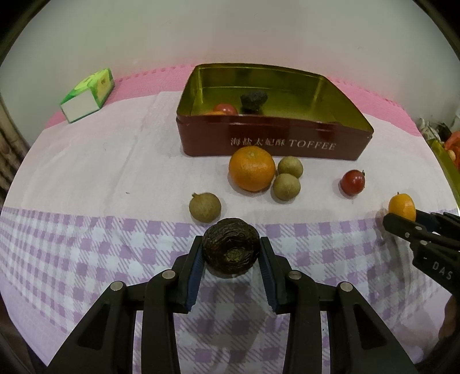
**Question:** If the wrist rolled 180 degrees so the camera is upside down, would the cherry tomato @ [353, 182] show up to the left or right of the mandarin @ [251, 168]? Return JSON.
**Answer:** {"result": "left"}

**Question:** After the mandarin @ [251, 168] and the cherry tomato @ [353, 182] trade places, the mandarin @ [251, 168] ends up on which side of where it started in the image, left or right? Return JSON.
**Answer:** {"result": "right"}

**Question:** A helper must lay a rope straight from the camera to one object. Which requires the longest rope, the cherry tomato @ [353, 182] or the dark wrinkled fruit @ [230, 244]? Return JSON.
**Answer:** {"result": "the cherry tomato"}

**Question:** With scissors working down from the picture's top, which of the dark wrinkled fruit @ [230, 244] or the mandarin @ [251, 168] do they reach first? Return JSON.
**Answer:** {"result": "the mandarin"}

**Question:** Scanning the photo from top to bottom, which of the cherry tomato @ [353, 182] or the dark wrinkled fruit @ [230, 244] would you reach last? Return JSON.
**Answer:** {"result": "the dark wrinkled fruit"}

